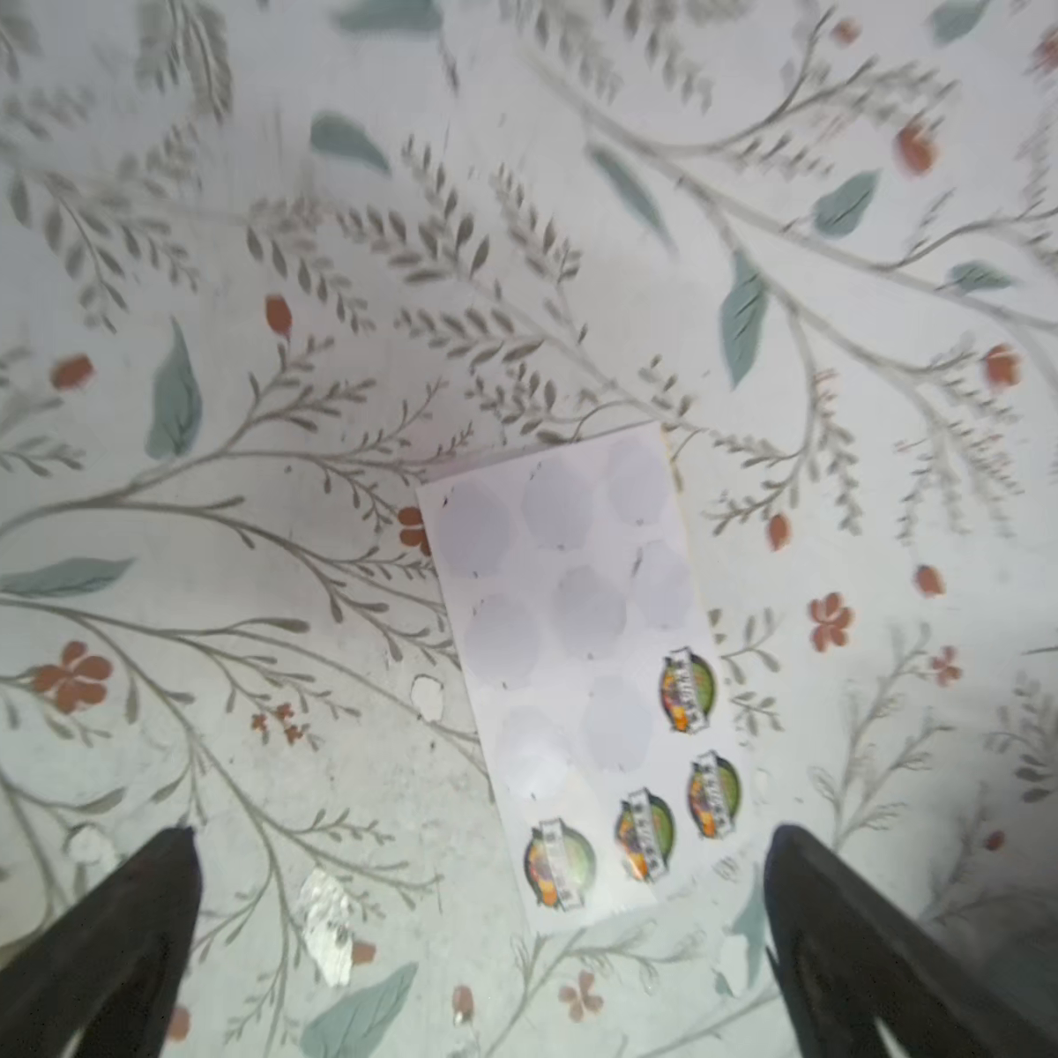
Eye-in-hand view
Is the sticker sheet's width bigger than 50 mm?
yes
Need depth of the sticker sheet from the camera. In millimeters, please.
161
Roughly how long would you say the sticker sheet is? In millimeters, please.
119
